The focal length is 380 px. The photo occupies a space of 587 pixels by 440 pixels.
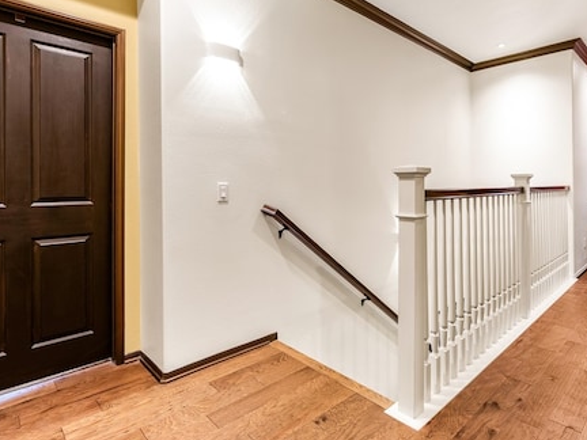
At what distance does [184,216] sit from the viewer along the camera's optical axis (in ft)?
6.98

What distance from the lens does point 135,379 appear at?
2.15 metres

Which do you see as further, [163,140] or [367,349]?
[367,349]

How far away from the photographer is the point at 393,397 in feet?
10.6

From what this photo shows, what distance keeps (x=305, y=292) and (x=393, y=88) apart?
85.7 inches

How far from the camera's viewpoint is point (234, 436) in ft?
5.46

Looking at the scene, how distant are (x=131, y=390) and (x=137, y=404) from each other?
151 mm

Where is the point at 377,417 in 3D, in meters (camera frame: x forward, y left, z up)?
(1.75, -0.38, -0.89)

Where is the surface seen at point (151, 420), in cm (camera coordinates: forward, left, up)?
(179, 63, -89)

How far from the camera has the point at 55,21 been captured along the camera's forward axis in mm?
1994

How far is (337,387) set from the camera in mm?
1991

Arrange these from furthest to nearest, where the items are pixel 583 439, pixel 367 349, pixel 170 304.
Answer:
pixel 367 349 → pixel 170 304 → pixel 583 439

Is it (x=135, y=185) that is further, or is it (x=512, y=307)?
(x=512, y=307)

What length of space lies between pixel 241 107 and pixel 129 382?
166 centimetres

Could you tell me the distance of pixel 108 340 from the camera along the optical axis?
233 cm

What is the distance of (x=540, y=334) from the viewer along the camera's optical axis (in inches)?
103

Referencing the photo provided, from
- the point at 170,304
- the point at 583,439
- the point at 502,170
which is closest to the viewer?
the point at 583,439

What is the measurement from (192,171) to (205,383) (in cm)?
114

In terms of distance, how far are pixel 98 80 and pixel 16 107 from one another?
429mm

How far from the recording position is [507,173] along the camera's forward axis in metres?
4.52

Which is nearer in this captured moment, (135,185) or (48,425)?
(48,425)

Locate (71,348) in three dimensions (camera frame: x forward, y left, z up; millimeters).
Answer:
(2213, 1223, -701)

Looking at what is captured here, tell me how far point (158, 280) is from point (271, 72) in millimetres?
1484
